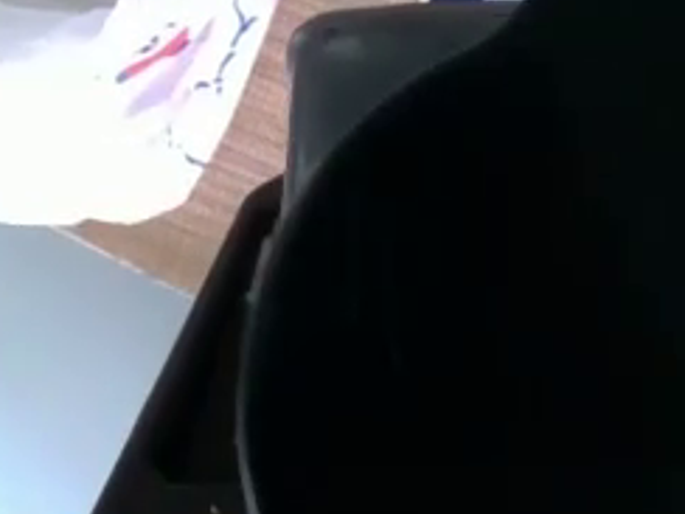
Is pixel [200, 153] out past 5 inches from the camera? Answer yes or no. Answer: Yes
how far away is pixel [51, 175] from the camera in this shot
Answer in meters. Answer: About 0.324 meters
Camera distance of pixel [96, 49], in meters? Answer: About 0.285 meters
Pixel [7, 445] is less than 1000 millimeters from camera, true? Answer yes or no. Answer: No
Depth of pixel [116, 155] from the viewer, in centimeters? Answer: About 31.3 centimeters
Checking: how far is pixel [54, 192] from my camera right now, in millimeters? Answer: About 332 millimeters
